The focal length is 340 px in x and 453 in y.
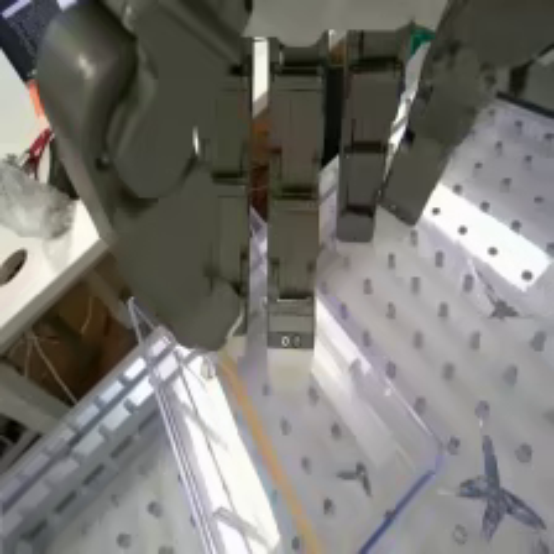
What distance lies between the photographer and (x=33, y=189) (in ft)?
1.769

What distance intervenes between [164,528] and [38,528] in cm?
11.5

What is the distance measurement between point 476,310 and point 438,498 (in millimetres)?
97

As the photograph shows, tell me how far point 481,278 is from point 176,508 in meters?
0.262

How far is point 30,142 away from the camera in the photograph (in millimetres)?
827

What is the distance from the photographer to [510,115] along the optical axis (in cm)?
29.7

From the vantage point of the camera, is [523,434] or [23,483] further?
[23,483]

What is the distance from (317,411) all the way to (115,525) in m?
0.184

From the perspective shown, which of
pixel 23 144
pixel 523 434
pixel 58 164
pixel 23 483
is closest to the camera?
pixel 523 434

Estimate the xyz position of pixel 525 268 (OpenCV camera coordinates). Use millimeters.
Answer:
(168, -4, 231)

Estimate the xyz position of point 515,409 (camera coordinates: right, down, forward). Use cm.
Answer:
(13.7, 5.9, 19.6)

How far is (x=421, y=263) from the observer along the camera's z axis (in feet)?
0.857

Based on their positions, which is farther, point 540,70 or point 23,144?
point 23,144

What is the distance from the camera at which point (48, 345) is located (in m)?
1.532

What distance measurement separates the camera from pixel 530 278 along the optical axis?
0.743ft

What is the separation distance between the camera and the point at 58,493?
28.2 centimetres

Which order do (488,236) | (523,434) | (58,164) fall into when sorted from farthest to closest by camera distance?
(58,164) → (488,236) → (523,434)

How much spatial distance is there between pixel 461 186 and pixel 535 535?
0.192m

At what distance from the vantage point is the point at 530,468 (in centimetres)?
18.1

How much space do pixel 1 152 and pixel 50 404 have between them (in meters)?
0.557

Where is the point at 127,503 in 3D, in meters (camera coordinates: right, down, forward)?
(-0.127, 0.142, 0.279)

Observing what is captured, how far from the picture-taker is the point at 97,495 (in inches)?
11.53

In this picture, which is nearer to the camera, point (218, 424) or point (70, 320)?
point (218, 424)
